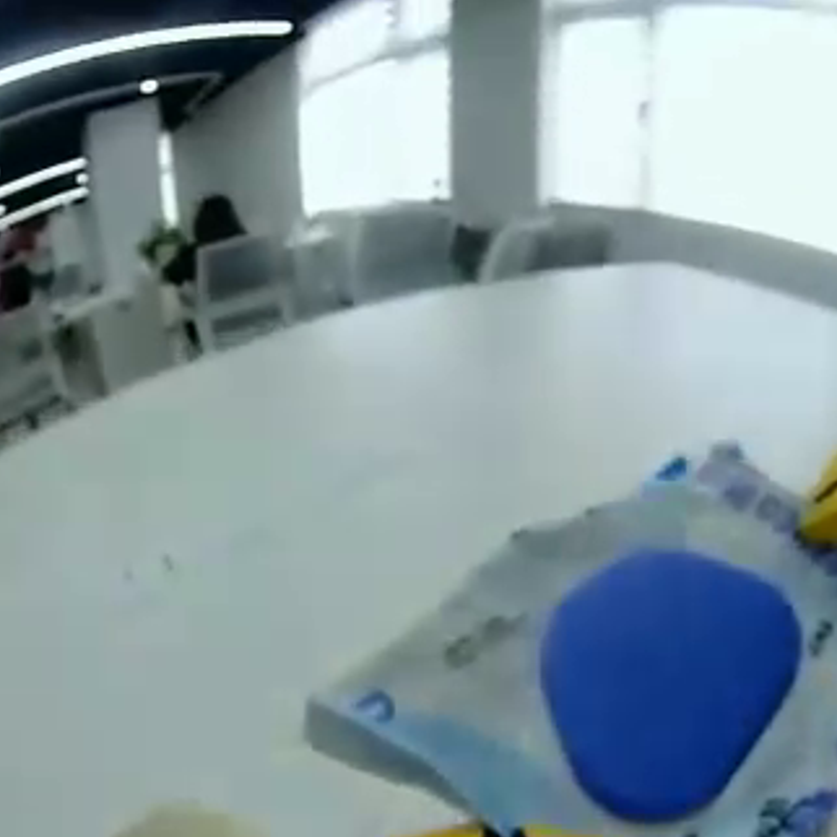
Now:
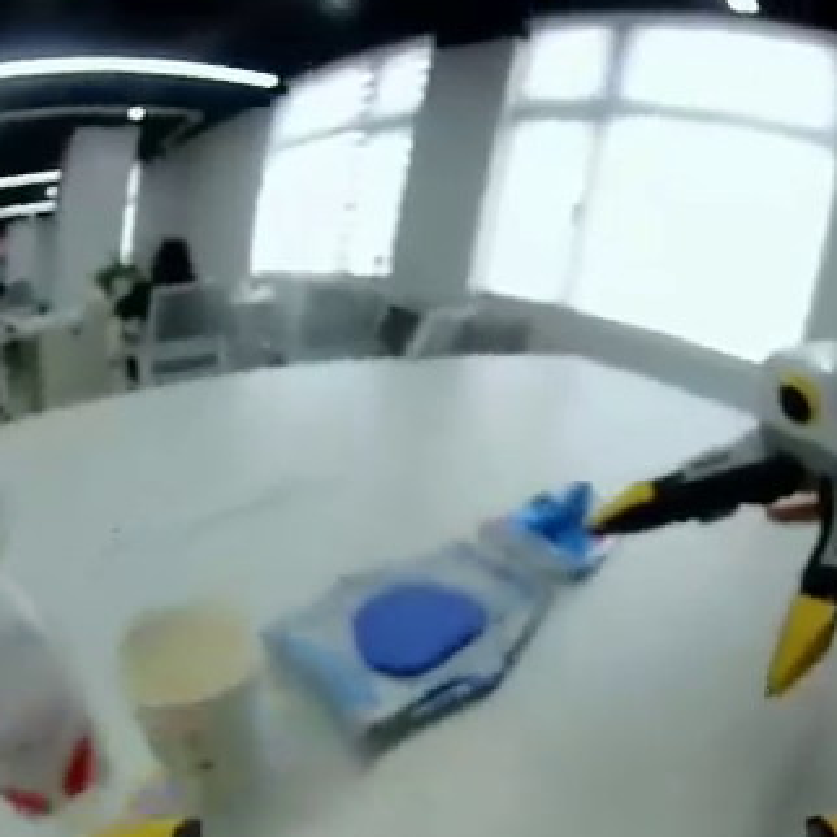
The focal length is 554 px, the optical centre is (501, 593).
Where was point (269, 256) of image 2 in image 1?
[318, 196]
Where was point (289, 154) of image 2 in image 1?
[321, 93]
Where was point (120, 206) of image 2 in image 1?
[155, 176]
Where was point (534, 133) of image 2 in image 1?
[582, 34]
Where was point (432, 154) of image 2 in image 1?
[473, 70]
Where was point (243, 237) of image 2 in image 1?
[289, 182]
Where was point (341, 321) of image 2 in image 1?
[407, 250]
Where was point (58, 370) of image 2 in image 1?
[112, 349]
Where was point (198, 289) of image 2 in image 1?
[248, 242]
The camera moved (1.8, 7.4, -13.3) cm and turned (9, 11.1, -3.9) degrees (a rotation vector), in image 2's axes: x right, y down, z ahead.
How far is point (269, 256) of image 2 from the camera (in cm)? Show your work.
Same point in image 1: (318, 196)
Lens distortion: too large to triangulate
Depth by eye: about 346.1 cm
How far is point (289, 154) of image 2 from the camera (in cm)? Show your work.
Same point in image 1: (321, 93)
Lens distortion: too large to triangulate
Depth by eye: about 300.5 cm
